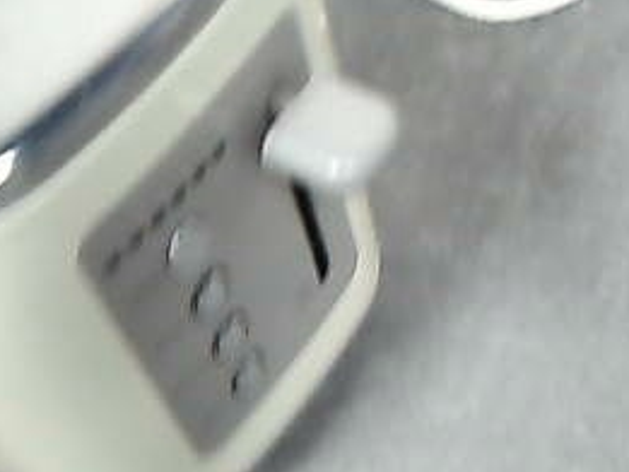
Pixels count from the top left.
How far from the surface at column 466, row 68 is the button @ column 328, row 133 (centimeters)? Answer in a sentence.
Answer:
It comes to 20.8 cm.
I want the one farther from the camera, the button @ column 328, row 133 or the surface at column 189, row 468. Answer in a sentence.
Answer:
My answer is the surface at column 189, row 468.
depth from camera for the surface at column 569, row 451
(in centimeters) Tell me briefly.
Answer:
34.7 cm, roughly.
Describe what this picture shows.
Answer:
A blurry close-up shows the end of a cream-coloured appliance that looks like a toaster, with a lever, a slot and a row of round buttons, on a grey surface.
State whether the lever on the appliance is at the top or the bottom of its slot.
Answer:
At the top of its slot
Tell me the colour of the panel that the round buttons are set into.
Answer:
The panel around the buttons is grey.
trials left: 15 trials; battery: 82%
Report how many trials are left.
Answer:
15 trials
